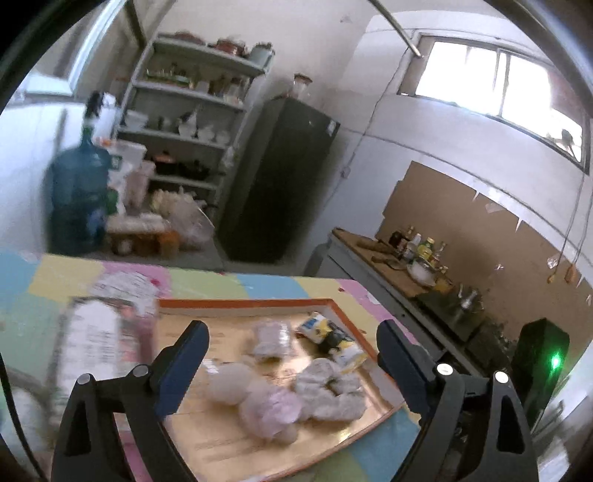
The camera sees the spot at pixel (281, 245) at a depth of 2.180 m.
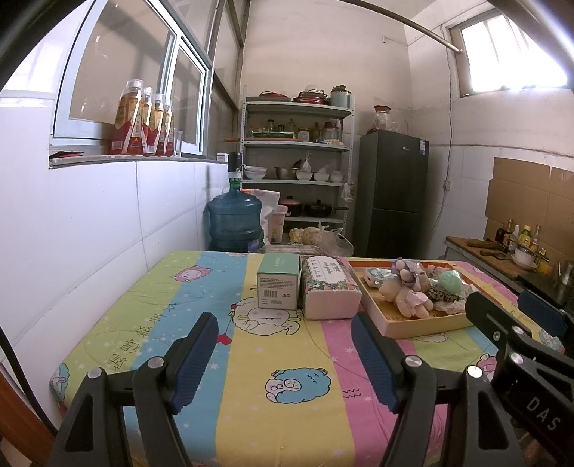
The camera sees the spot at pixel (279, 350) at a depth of 0.267 m.
